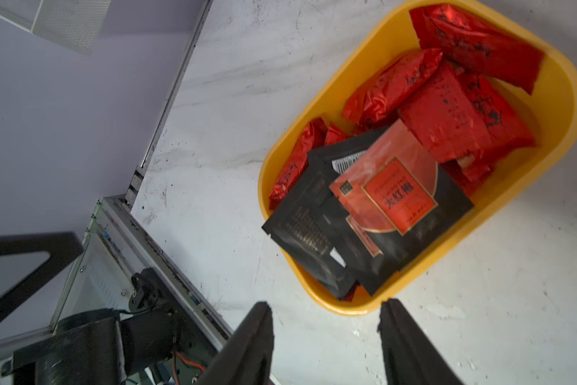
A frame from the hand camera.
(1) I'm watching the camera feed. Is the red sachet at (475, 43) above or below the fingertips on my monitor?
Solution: Above.
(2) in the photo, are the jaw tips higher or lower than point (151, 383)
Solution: Higher.
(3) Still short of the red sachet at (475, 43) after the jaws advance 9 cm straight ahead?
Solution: Yes.
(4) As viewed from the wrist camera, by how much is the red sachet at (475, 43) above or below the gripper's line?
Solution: Up by 8 cm.
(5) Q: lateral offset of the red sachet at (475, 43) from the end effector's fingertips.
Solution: Right by 11 cm.
